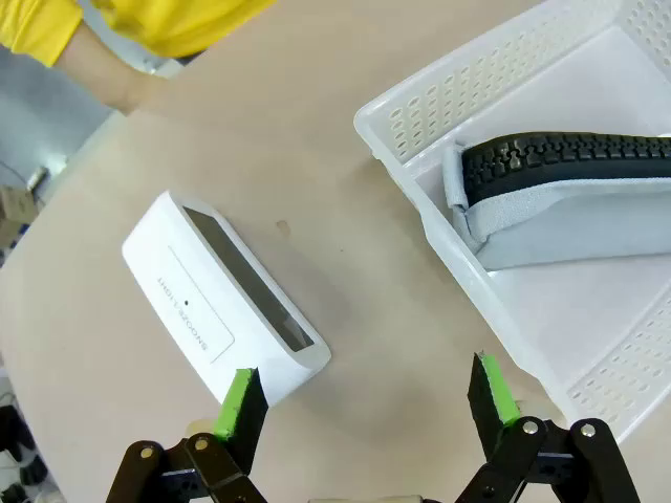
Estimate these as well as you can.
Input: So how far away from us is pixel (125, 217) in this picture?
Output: The camera is 0.291 m from pixel (125, 217).
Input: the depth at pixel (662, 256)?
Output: That's 0.204 m.
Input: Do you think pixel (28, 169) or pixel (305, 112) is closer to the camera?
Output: Pretty sure it's pixel (305, 112).
